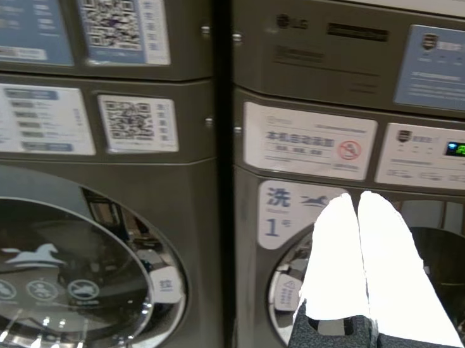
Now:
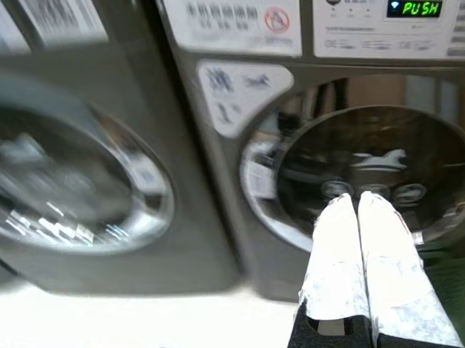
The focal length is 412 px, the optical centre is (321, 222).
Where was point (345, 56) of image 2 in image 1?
[401, 183]
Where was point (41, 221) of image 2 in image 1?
[18, 332]
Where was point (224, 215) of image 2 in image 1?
[227, 328]
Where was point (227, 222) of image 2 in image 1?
[228, 336]
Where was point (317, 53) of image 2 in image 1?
[378, 179]
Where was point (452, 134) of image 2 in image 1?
out of view
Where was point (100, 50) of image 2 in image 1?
[165, 162]
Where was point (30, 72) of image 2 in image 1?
[83, 177]
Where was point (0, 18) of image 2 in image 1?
[77, 126]
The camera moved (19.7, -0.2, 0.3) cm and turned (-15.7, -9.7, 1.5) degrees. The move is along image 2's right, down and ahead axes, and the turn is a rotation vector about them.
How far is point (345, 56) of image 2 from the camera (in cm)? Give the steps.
Match in image 1: (401, 183)
Lens distortion: small
Corrected for the turn = (401, 183) rotated by (15.7, 9.7, -1.5) degrees = (483, 54)
Parallax in x = 483 - 345 = 138 px
Pixels from centre = 483 - 321 = 162 px
Depth = (focal length * move right - pixels from centre * move ahead) / parallax = (412 * 19.7 - 162 * 0.3) / 138 = (8116.4 - 48.6) / 138 = 8067.8 / 138 = 58.5 cm
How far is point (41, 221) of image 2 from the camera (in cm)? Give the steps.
Match in image 1: (18, 332)
Lens distortion: too large to triangulate
Depth by eye ~ 98.1 cm
